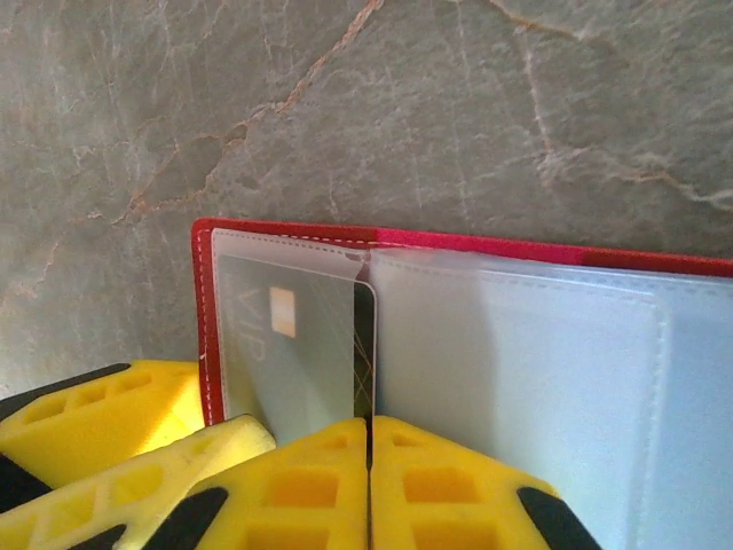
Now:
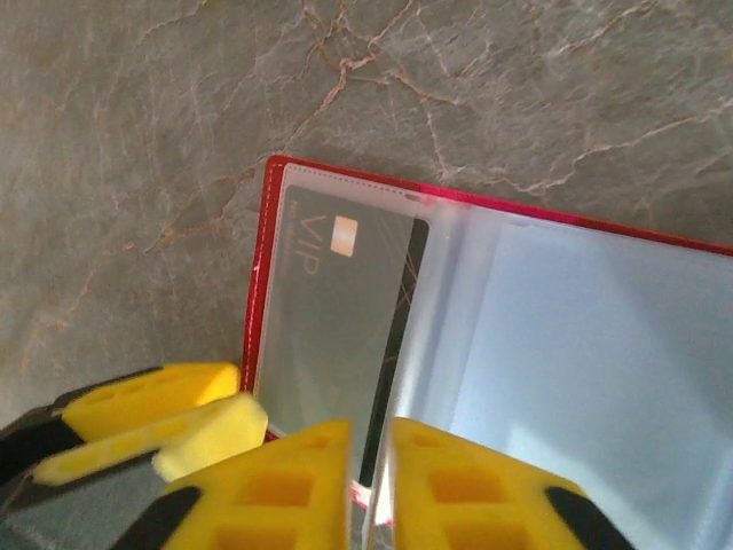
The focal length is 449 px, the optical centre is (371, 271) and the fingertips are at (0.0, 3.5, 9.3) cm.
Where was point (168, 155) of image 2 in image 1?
[135, 99]
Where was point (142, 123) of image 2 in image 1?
[101, 54]
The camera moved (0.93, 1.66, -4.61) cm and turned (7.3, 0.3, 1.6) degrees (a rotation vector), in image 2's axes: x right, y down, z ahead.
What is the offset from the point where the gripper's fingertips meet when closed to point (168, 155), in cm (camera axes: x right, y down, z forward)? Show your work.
Match in image 1: (135, 99)
Lens distortion: small
Corrected for the turn = (135, 99) rotated by (-7.3, -0.3, -1.6) degrees = (137, 168)
Parallax in x = 137 − 168 = -31 px
Pixels from centre = 137 − 371 = -234 px
Depth = (focal length × move right − pixels from centre × move ahead) / parallax = (449 × 0.93 − (-234) × (-4.61)) / (-31) = (417.57 − 1078.74) / (-31) = -661.17 / (-31) = 21.3 cm
Right of the camera = (x − centre x) × depth / focal length = (168 − 371) × 21.3 / 449 = -9.6 cm
Down from the camera = (y − centre y) × depth / focal length = (155 − 271) × 21.3 / 449 = -5.5 cm
Offset = (right, down, depth) − fingertips = (-9.6, -5.5, 21.3) − (0.0, 3.5, 9.3) = (-9.6, -9.0, 12.0) cm
Between the fingers? no
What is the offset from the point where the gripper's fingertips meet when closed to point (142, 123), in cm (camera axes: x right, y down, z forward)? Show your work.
Match in image 1: (101, 54)
Lens distortion: small
Corrected for the turn = (101, 54) rotated by (-7.3, -0.3, -1.6) degrees = (106, 127)
Parallax in x = 106 − 142 = -36 px
Pixels from centre = 106 − 371 = -265 px
Depth = (focal length × move right − pixels from centre × move ahead) / parallax = (449 × 0.93 − (-265) × (-4.61)) / (-36) = (417.57 − 1221.65) / (-36) = -804.08 / (-36) = 22.3 cm
Right of the camera = (x − centre x) × depth / focal length = (142 − 371) × 22.3 / 449 = -11.4 cm
Down from the camera = (y − centre y) × depth / focal length = (123 − 271) × 22.3 / 449 = -7.4 cm
Offset = (right, down, depth) − fingertips = (-11.4, -7.4, 22.3) − (0.0, 3.5, 9.3) = (-11.4, -10.9, 13.0) cm
Between the fingers? no
